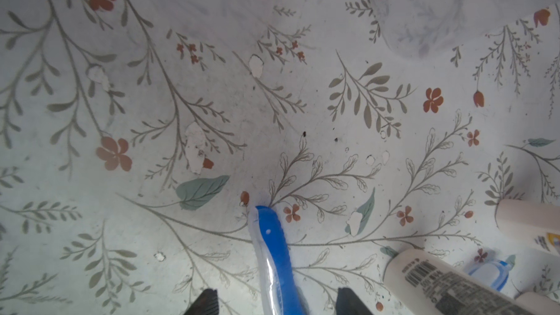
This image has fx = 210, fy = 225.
The camera sees the wrapped blue toothbrush at a depth of 131 millimeters.
